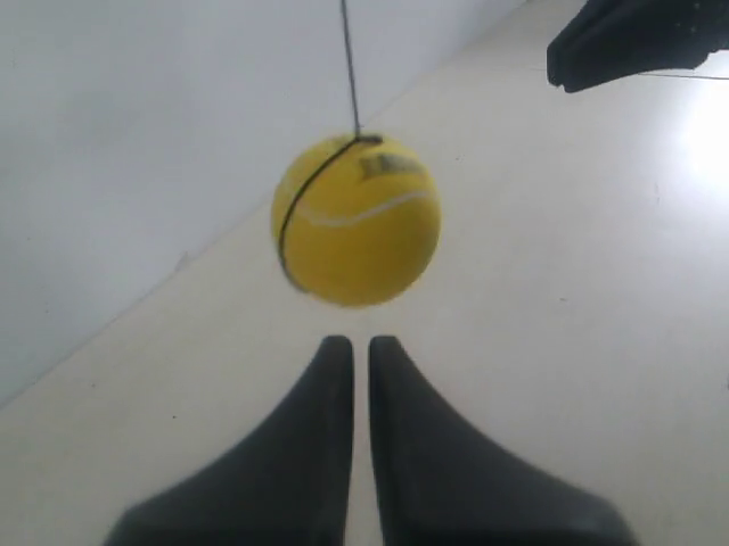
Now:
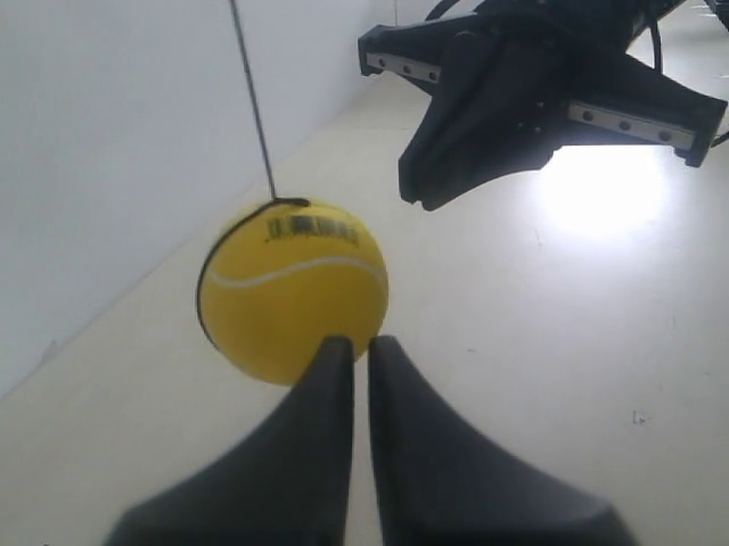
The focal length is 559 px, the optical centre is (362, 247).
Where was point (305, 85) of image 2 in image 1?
[429, 21]
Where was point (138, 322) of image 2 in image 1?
[257, 241]
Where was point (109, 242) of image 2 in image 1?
[237, 168]
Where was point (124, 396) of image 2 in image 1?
[242, 303]
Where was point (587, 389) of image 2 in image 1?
[682, 349]
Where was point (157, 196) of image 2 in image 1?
[280, 128]
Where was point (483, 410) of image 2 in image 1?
[568, 355]
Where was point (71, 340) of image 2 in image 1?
[201, 252]
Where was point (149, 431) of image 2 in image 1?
[260, 335]
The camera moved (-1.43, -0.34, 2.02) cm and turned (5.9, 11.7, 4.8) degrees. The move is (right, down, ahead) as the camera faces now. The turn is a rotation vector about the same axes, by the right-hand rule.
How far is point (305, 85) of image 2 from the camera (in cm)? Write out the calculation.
Match in image 1: (429, 21)
Lens distortion: small
Without the rotation = (429, 21) rotated by (-5.9, -11.7, -4.8) degrees = (298, 86)
Disparity in x = 298 − 305 = -7 px, too small to triangulate
Depth ≈ 83.1 cm
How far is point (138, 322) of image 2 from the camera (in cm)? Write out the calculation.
Match in image 1: (257, 241)
Lens distortion: small
Without the rotation = (257, 241) rotated by (-5.9, -11.7, -4.8) degrees = (134, 315)
Disparity in y = 315 − 322 = -7 px, too small to triangulate
Depth ≈ 52.5 cm
